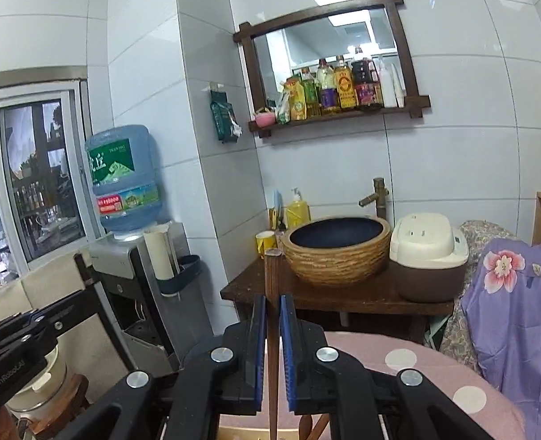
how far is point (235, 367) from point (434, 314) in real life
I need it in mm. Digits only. 767
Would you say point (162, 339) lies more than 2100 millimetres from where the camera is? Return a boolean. False
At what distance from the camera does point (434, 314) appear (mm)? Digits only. 636
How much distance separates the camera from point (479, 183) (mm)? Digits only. 865
